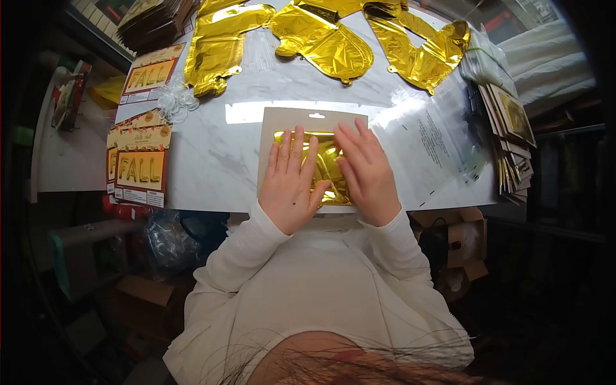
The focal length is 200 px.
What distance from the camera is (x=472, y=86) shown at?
0.356 m

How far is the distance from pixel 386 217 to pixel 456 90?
405 millimetres

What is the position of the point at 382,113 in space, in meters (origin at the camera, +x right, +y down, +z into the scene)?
(0.140, -0.142, 0.350)

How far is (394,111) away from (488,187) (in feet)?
1.167

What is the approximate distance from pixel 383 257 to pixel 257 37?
1.751ft

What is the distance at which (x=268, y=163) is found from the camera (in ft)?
1.073

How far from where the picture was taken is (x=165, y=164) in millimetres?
296

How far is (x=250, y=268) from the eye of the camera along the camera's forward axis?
31.0 cm

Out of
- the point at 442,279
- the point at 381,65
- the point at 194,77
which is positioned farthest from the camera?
the point at 442,279

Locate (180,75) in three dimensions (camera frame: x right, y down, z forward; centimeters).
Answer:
(-28.7, -24.3, 31.2)

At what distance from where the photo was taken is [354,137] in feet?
0.955

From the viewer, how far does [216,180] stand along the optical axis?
329mm

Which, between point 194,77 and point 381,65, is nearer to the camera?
point 194,77

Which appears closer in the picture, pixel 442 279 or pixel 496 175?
pixel 496 175

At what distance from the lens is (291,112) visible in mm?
339

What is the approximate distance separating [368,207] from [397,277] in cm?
18.5

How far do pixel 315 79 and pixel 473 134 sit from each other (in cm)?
42.1

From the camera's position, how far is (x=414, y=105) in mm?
354

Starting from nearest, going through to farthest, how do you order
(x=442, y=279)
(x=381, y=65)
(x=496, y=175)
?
(x=381, y=65), (x=496, y=175), (x=442, y=279)

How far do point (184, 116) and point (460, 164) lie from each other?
2.023 ft

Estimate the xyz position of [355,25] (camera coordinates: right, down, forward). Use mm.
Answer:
(105, -380, 346)

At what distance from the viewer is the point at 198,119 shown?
32.5 cm

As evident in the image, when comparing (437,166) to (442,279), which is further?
(442,279)
